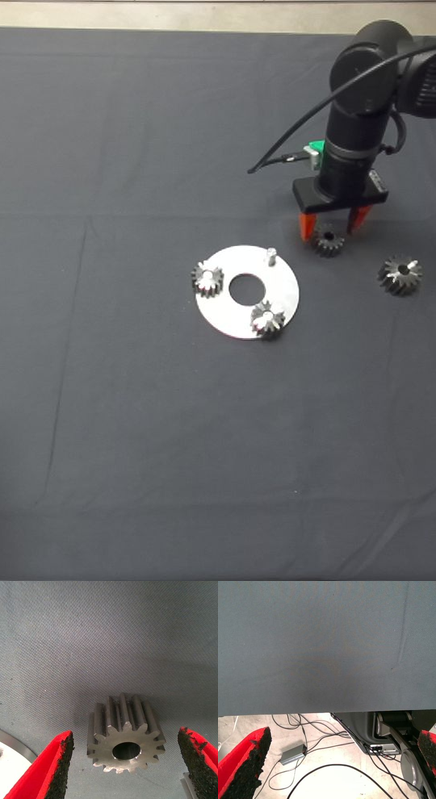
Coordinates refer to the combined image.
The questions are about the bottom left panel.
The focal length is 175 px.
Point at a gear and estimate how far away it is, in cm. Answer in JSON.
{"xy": [125, 740], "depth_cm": 8.3}
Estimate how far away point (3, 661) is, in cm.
8.9
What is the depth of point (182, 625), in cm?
8.7
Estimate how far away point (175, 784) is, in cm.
16.0
